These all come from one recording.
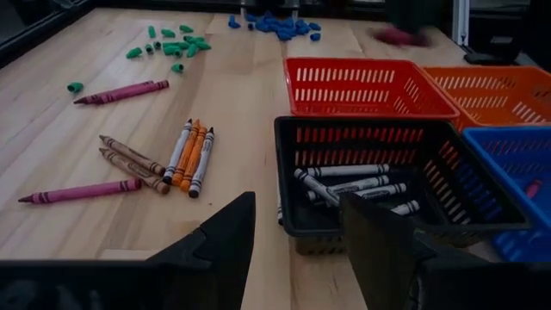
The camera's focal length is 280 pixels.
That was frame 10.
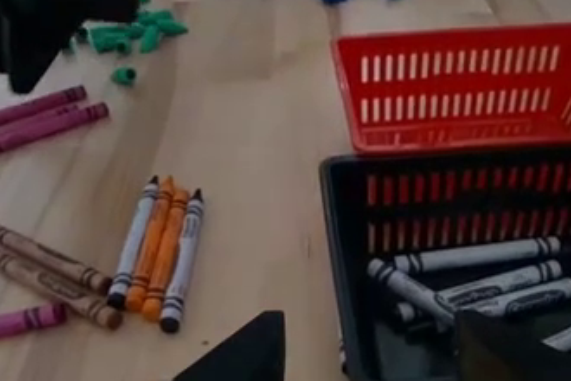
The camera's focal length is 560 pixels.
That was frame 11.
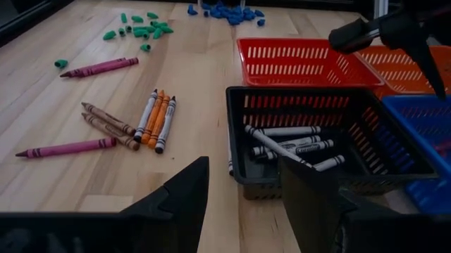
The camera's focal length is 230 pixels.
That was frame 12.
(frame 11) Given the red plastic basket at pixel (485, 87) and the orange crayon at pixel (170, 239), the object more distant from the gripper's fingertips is the red plastic basket.
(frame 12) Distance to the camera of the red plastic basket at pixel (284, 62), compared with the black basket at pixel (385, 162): farther.
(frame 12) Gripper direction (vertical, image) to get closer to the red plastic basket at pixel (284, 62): up.
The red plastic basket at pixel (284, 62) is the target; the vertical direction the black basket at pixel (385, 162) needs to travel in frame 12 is up.
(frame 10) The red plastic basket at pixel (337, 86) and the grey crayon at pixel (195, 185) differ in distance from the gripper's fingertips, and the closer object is the grey crayon.
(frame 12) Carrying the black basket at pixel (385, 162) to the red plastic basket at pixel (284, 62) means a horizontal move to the left in the frame.
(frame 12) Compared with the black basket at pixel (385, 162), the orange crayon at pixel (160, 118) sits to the left in the photo.
